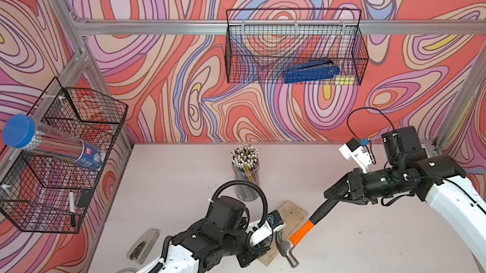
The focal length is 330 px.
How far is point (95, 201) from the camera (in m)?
1.05
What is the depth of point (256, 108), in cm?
116.3
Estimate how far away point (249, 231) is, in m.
0.71
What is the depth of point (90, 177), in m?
0.73
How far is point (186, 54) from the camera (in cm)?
99.7
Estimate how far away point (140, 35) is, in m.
0.95
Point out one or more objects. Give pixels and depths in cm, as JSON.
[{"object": "grey stapler", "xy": [140, 248], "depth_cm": 92.6}, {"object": "blue tool in basket", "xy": [308, 70], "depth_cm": 83.7}, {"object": "clear tube with blue cap", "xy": [21, 131], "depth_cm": 63.1}]
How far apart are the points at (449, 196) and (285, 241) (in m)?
0.39
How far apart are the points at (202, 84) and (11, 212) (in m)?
0.64
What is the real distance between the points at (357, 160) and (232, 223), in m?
0.30
